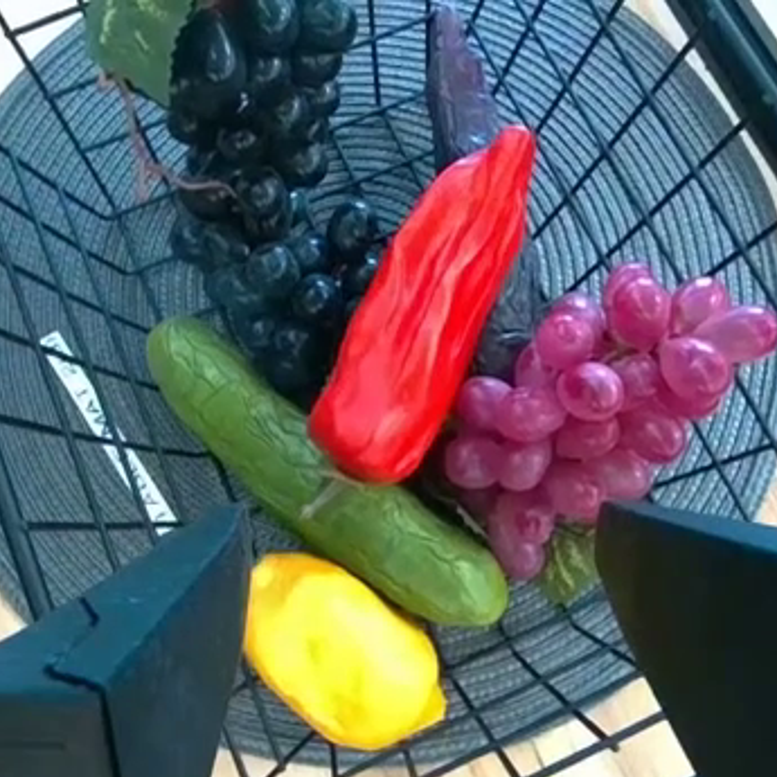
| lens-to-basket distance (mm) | 312 |
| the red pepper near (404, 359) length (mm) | 124 |
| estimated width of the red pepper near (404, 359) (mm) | 38 |
